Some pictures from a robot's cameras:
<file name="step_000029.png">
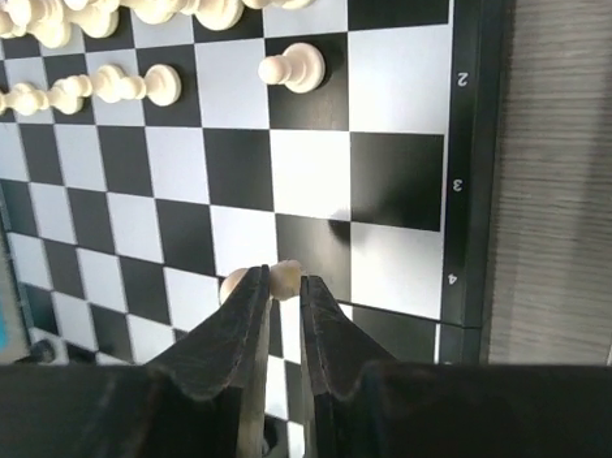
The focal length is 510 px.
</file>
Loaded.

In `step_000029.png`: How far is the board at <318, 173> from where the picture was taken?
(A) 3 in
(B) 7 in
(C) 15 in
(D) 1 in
(B)
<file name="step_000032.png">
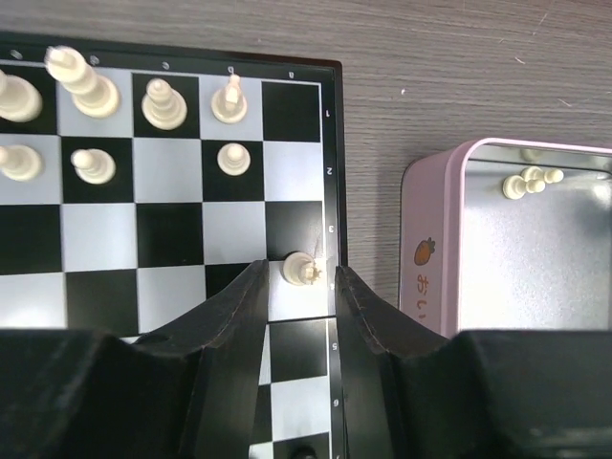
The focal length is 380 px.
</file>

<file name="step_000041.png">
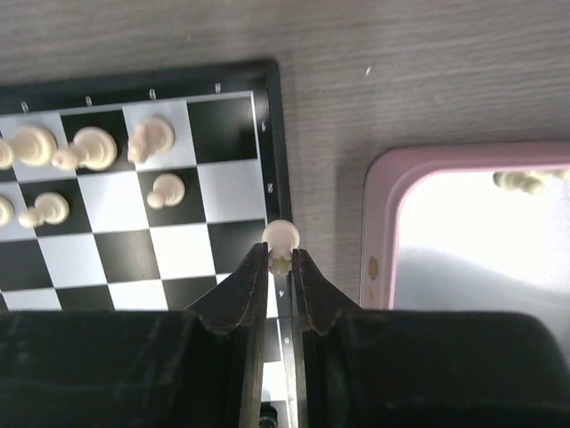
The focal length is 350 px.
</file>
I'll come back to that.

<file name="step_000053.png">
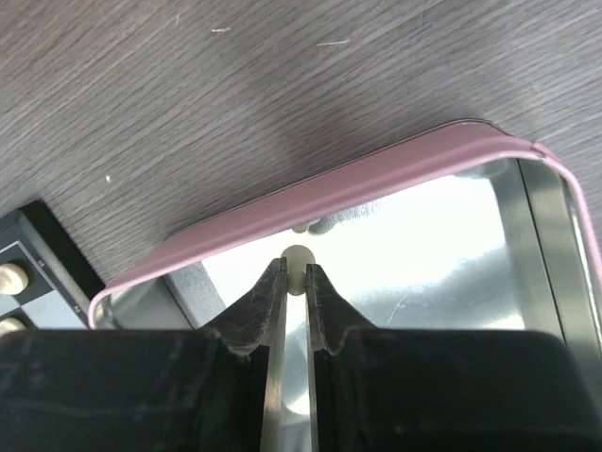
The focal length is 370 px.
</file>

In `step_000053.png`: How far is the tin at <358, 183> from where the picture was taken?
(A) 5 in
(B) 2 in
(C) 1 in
(A)
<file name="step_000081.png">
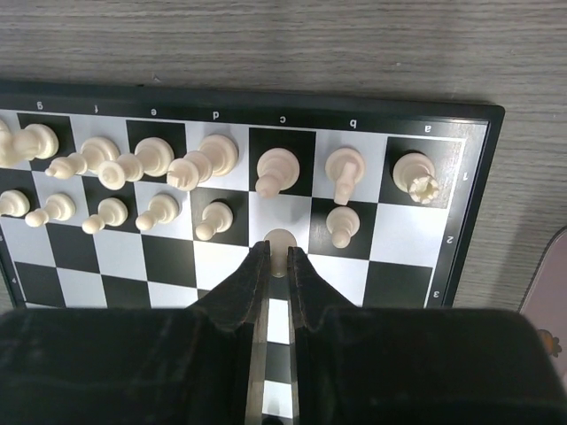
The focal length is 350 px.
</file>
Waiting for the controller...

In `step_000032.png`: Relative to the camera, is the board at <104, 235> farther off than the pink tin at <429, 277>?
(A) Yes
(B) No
(B)
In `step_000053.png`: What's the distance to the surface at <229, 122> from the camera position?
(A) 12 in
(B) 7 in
(B)
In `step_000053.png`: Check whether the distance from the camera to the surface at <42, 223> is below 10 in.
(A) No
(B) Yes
(B)
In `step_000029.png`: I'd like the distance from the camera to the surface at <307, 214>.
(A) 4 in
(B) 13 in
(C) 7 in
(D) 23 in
(C)
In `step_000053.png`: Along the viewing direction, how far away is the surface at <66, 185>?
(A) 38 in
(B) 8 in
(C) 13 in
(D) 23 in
(B)
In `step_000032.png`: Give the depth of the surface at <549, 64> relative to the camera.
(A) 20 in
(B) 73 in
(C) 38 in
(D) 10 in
(D)
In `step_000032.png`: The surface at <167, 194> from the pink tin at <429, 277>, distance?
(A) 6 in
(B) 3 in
(A)
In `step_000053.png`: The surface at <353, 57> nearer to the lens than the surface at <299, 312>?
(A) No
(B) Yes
(B)
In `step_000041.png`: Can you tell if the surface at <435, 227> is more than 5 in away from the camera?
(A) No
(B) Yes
(B)
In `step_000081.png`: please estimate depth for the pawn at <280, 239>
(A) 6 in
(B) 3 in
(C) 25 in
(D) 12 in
(A)
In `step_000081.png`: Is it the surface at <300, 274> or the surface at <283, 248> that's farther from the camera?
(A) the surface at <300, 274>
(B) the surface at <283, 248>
(B)
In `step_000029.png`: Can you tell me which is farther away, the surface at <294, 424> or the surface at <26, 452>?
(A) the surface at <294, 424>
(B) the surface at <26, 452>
(A)
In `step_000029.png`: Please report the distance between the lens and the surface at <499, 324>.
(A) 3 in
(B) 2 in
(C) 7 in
(C)
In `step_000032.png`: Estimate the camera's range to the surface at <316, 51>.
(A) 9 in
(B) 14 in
(A)
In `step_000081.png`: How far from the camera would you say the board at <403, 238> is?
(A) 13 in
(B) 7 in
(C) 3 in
(B)
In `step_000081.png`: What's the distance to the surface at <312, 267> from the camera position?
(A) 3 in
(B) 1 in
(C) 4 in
(C)
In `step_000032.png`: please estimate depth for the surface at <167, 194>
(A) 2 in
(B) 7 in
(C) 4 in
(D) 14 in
(B)
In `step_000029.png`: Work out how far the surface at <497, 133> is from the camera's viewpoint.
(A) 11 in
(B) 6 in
(B)
